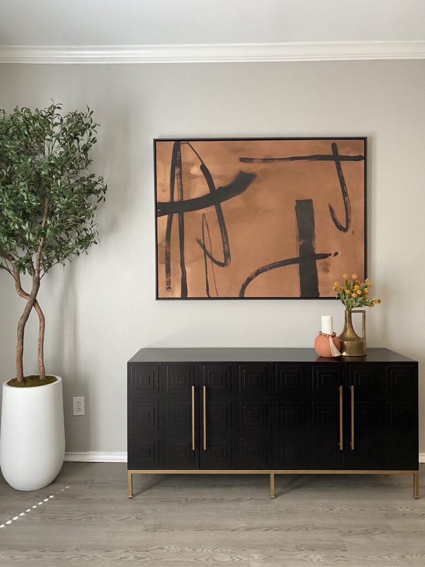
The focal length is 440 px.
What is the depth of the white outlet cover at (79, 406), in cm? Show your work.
Endpoints: (78, 396), (79, 415)
True span ≈ 12.3 cm
Apparent span = √((79 − 78)² + (415 − 396)²) = 19 px
Distance from the camera = focal length × true span ÷ apparent span = 440 × 12.3 ÷ 19 = 284.8 cm
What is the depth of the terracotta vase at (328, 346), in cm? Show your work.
Endpoints: (314, 345), (340, 345)
True span ≈ 14.4 cm
Apparent span = 340 − 314 = 26 px
Distance from the camera = focal length × true span ÷ apparent span = 440 × 14.4 ÷ 26 = 243.7 cm
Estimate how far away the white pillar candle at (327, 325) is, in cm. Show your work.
Endpoints: (327, 315), (327, 334)
True span ≈ 10.8 cm
Apparent span = 334 − 315 = 19 px
Distance from the camera = focal length × true span ÷ apparent span = 440 × 10.8 ÷ 19 = 250.1 cm
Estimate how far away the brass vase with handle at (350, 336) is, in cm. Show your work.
Endpoints: (352, 309), (353, 357)
True span ≈ 26.9 cm
Apparent span = √((353 − 352)² + (357 − 309)²) = 48 px
Distance from the camera = focal length × true span ÷ apparent span = 440 × 26.9 ÷ 48 = 246.6 cm
